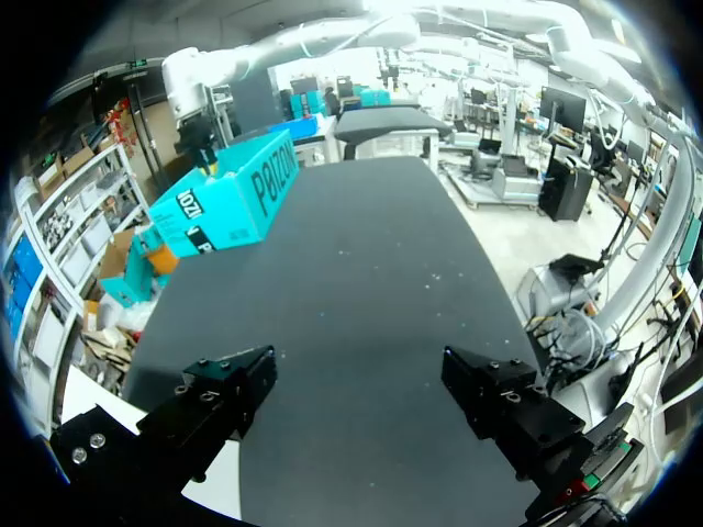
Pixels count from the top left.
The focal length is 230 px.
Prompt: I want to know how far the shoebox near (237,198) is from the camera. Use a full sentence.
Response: From the lens, the shoebox near (237,198) is about 376 millimetres away.

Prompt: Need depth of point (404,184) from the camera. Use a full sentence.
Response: The z-distance from the camera to point (404,184) is 558 millimetres.

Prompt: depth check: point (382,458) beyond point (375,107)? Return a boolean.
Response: false

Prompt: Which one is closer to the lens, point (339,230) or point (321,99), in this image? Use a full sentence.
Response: Of point (321,99) and point (339,230), the one nearer the lens is point (339,230).

